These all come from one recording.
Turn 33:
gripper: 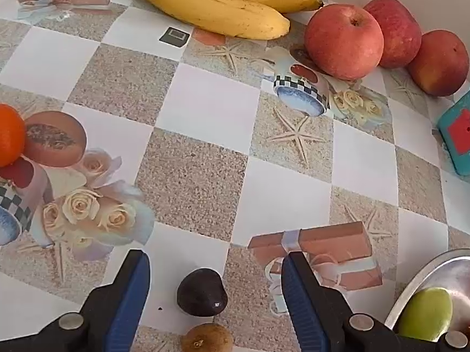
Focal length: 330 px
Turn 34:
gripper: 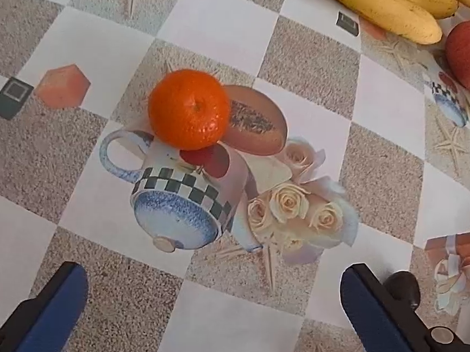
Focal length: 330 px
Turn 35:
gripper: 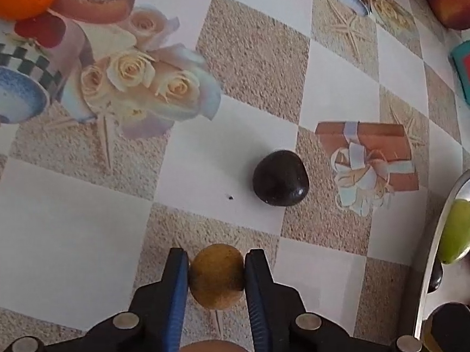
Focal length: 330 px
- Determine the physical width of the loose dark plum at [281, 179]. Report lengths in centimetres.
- Just about 2.7 centimeters.
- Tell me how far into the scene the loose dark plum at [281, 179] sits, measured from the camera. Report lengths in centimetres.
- 14.7 centimeters from the camera.
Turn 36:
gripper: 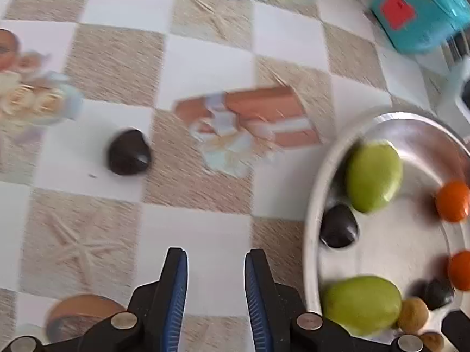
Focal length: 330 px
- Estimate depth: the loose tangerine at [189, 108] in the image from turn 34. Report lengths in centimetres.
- Roughly 14.4 centimeters from the viewpoint.
